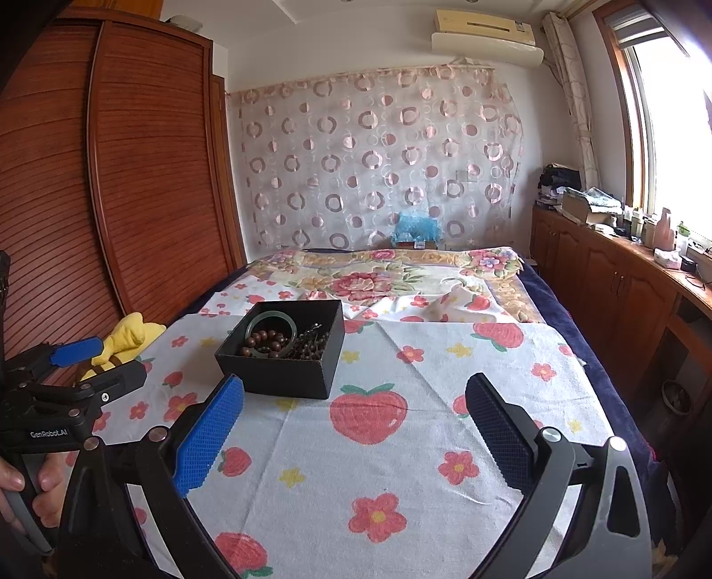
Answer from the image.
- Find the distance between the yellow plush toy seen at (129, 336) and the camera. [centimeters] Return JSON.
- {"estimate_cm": 51.7}
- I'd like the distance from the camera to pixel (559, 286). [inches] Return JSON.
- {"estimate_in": 57.4}
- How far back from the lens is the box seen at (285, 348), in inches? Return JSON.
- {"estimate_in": 13.2}
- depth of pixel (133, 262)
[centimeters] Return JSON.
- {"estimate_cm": 74.8}
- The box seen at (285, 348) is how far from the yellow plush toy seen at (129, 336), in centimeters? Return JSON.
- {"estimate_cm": 51.7}
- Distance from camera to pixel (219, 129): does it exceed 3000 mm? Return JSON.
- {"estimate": false}
